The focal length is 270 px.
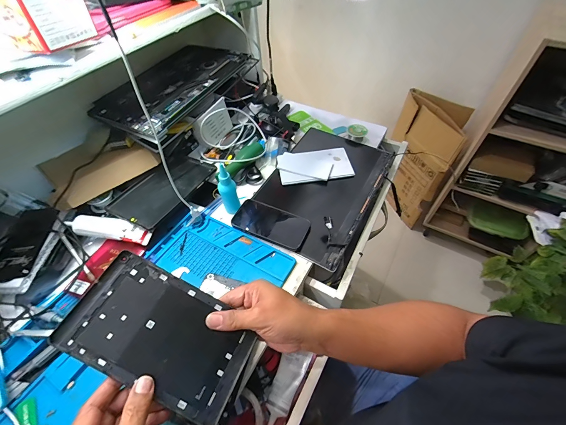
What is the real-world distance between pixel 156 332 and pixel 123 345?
3.5cm

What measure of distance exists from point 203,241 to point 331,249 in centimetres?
24.8

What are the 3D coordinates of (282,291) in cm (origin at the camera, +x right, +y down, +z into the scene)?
(-0.1, 10.4, 36.0)

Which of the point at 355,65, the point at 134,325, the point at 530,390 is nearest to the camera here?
the point at 530,390

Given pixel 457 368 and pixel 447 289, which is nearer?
pixel 457 368

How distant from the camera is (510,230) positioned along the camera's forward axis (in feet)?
3.532

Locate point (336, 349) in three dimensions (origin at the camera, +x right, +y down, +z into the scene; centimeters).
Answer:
(6.8, 17.3, 34.5)

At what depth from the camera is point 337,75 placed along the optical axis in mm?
1564

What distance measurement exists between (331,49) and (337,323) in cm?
148.0

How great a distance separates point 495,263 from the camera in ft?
3.654

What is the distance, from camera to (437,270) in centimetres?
125.9

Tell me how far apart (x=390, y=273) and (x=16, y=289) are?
4.077ft

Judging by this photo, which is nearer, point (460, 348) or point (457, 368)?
point (457, 368)

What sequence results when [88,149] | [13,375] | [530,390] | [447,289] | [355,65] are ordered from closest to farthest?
1. [530,390]
2. [13,375]
3. [88,149]
4. [447,289]
5. [355,65]

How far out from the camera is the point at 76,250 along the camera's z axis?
49.2 centimetres

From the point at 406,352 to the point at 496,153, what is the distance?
2.974ft

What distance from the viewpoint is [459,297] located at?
1.179m

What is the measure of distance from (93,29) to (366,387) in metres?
0.773

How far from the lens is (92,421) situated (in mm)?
270

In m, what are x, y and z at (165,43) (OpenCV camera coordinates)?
(-0.314, -0.451, 0.730)

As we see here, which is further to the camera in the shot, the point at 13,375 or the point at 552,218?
the point at 552,218

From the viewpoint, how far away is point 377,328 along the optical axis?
0.349 m

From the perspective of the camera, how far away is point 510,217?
104.3 centimetres
